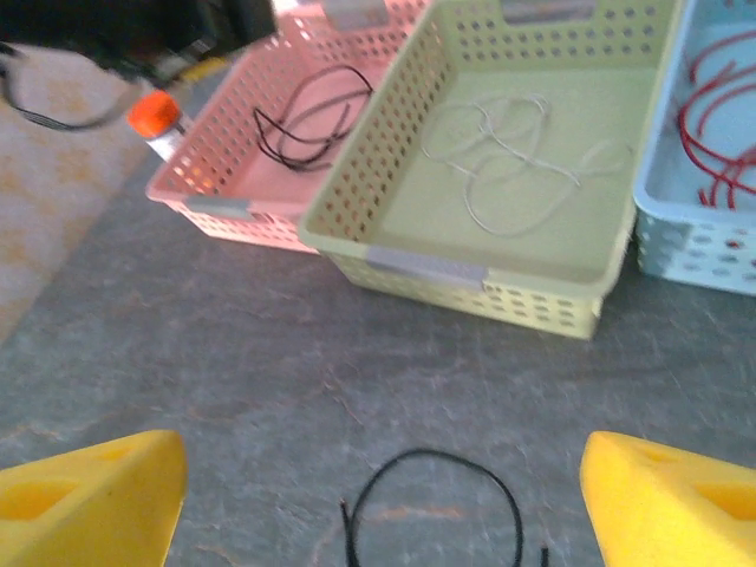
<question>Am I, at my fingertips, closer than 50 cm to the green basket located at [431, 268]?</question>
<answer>Yes</answer>
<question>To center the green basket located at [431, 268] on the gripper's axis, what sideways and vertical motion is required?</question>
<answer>2.8 cm to the right, then 4.1 cm down</answer>
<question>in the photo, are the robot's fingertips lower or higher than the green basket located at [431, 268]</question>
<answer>Lower</answer>
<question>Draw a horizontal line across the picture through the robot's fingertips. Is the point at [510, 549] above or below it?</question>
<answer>Below</answer>
